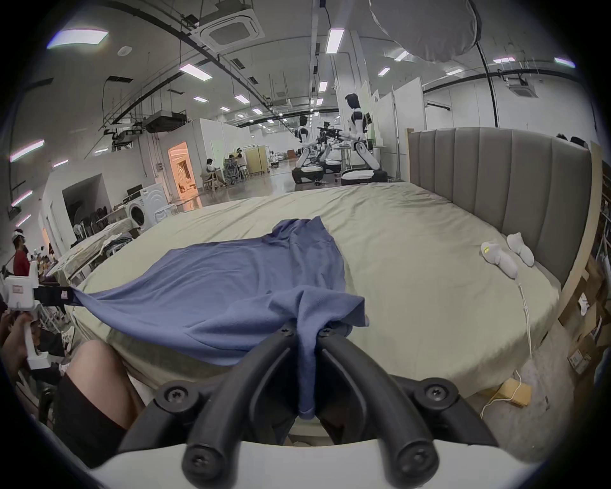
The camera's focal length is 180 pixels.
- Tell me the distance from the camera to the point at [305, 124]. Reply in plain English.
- The picture puts the point at [305, 124] at a depth of 3.57 m.
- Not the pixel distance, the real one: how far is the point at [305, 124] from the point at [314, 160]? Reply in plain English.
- In the real scene, the point at [305, 124] and the point at [314, 160] are separated by 1.07 m, point to point.
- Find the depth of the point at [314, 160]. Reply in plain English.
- The distance between the lens and the point at [314, 160] is 4.46 m.
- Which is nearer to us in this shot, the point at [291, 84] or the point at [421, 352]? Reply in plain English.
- Of the point at [291, 84] and the point at [421, 352], the one in front from the camera's view is the point at [421, 352].
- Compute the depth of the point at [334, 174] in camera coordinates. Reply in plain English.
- The estimated depth of the point at [334, 174] from the camera is 4.60 m.
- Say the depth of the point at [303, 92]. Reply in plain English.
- The depth at the point at [303, 92] is 6.34 m.
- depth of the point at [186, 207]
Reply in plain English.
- The depth of the point at [186, 207] is 4.60 m.
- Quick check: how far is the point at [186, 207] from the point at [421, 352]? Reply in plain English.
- The direct distance between the point at [186, 207] and the point at [421, 352] works out to 5.91 m.
